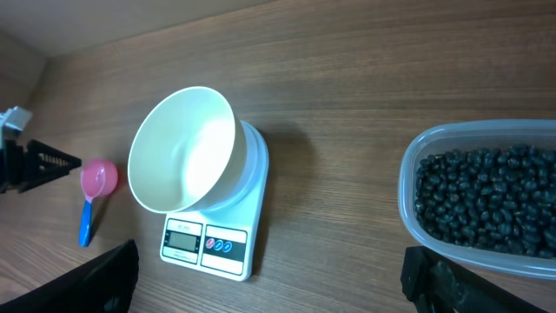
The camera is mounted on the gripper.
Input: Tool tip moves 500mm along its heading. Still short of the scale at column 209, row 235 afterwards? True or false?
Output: false
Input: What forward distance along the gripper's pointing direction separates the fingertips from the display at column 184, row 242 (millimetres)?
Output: about 240mm
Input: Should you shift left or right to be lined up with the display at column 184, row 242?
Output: left
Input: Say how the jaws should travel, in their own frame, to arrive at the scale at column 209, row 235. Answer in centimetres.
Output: 9.1cm left, 18.6cm down, 23.2cm forward
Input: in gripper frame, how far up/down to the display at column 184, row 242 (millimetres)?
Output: 206mm down
